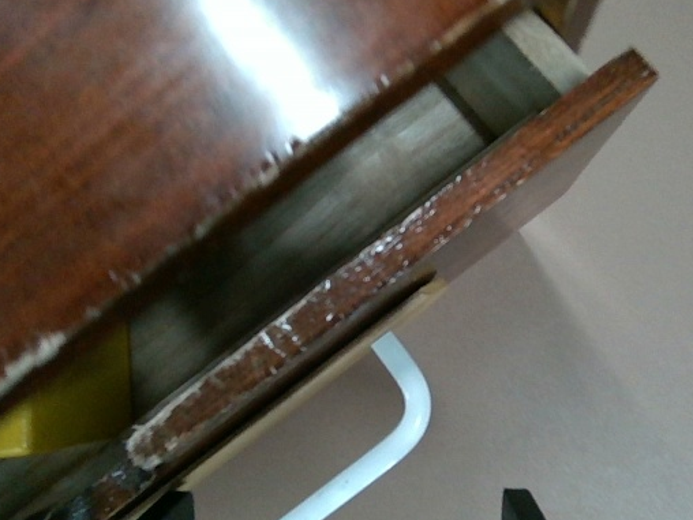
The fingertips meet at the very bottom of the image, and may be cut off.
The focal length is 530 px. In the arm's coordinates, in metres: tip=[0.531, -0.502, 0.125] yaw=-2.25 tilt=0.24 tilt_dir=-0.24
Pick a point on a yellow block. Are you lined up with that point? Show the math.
Yellow block: pixel (82, 407)
Spot straight below the gripper: (387, 458)
Error right in the image: about -0.064 m
Error up in the image: about 0.036 m
Image right, in the arm's axes = (cos(yaw), sin(yaw)) = (cos(-2.25), sin(-2.25)) = (-0.628, -0.778)
Image up, in the arm's axes = (-sin(yaw), cos(yaw)) = (0.778, -0.628)
Move = error right * image right + error up * image up = -0.064 * (-0.628, -0.778) + 0.036 * (0.778, -0.628) = (0.068, 0.027) m
Goal = tip + move = (0.531, -0.502) + (0.068, 0.027) = (0.599, -0.475) m
Length of the move = sqrt(0.068^2 + 0.027^2) = 0.073 m
Lined up (within 0.02 m)? 0.073 >= 0.02, so no
